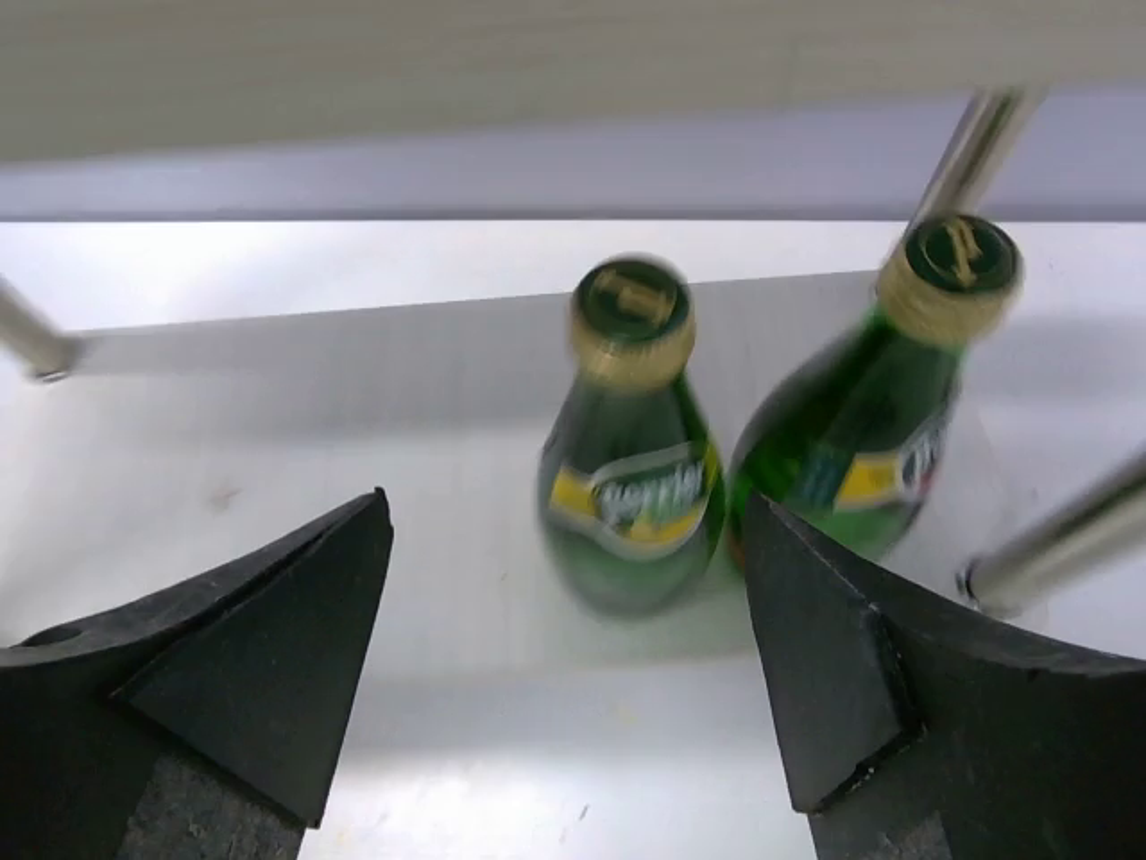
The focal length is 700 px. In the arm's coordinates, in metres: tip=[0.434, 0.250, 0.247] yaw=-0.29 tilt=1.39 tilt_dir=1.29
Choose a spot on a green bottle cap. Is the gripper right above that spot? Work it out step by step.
Green bottle cap: at (631, 314)
Where the gripper would land: (606, 667)
Gap right in the picture ≈ 0.016 m
Gap up in the picture ≈ 0.037 m
Picture right, in the arm's axes = (cos(yaw), sin(yaw)) = (cos(-0.29), sin(-0.29)) = (0.958, -0.286)
Picture up, in the arm's axes = (-sin(yaw), cos(yaw)) = (0.286, 0.958)
Move = gap right · picture right + gap up · picture up = 0.016 · (0.958, -0.286) + 0.037 · (0.286, 0.958) = (0.026, 0.031) m
Target = tip + move = (0.434, 0.250) + (0.026, 0.031) = (0.460, 0.281) m
Length of the move = √(0.026² + 0.031²) = 0.040 m
Lined up (within 0.02 m)? 0.040 ≥ 0.02, so no
